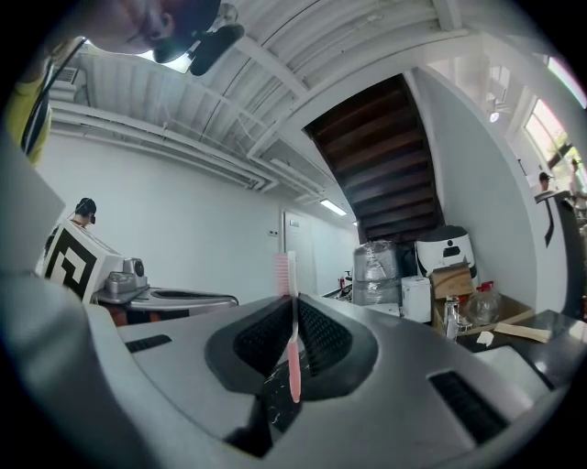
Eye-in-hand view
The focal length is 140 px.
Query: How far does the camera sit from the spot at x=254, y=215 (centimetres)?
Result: 241
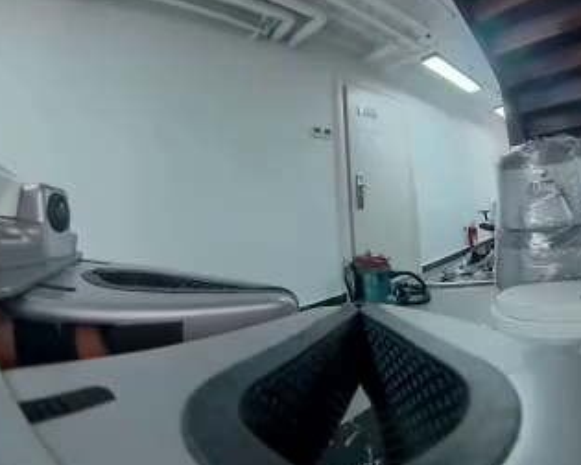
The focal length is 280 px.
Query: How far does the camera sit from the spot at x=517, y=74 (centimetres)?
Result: 129
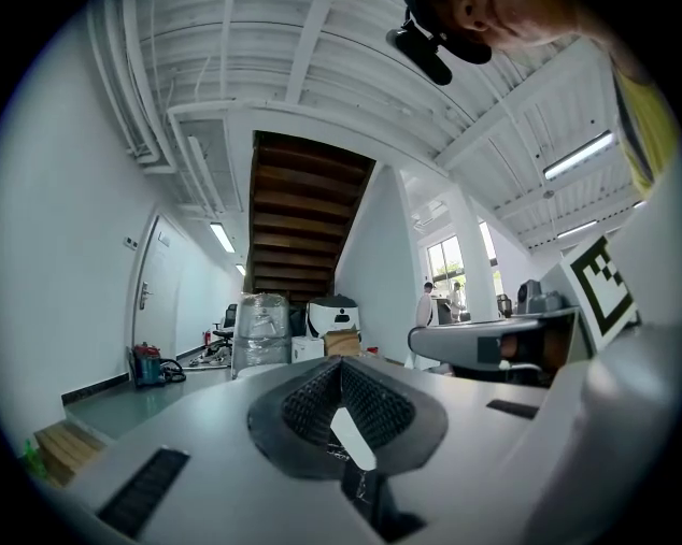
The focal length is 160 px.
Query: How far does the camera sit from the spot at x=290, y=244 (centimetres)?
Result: 210
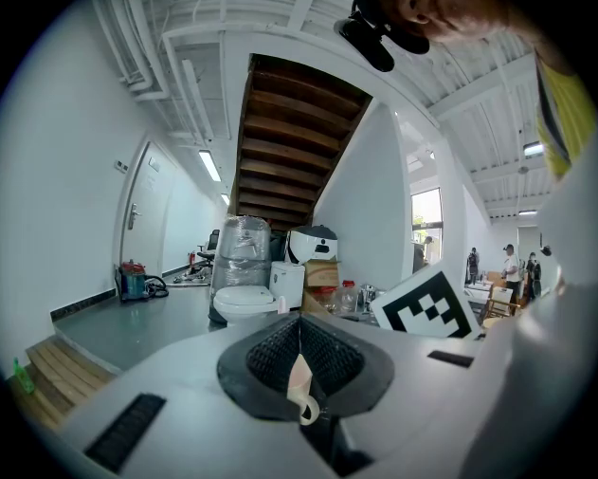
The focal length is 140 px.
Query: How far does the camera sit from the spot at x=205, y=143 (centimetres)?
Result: 187
